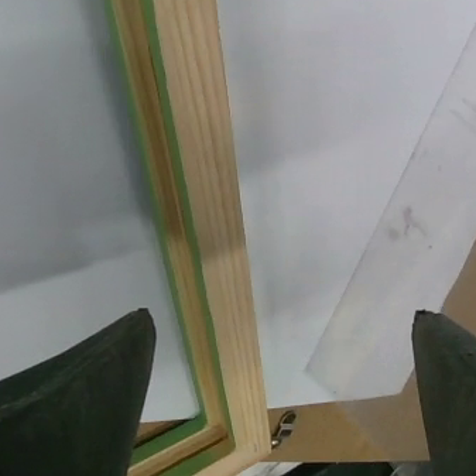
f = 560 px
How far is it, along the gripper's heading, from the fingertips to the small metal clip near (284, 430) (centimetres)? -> 2.5 cm
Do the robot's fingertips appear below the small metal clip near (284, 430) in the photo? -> no
